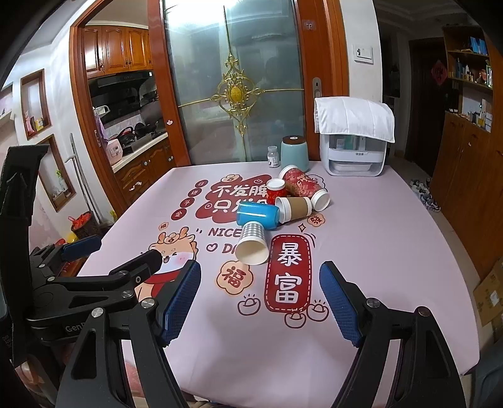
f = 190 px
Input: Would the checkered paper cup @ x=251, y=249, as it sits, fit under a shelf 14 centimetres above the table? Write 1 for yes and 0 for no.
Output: 1
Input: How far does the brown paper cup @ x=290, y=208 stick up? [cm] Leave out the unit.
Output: 6.8
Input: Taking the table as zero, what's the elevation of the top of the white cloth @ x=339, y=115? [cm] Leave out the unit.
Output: 29.1
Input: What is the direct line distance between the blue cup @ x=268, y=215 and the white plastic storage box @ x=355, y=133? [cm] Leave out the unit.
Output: 41.9
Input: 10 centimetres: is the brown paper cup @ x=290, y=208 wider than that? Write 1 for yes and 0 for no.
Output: 0
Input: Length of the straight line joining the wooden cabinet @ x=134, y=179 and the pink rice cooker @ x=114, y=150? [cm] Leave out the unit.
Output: 33.9
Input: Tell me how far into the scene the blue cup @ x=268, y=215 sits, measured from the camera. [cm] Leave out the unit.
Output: 48.2
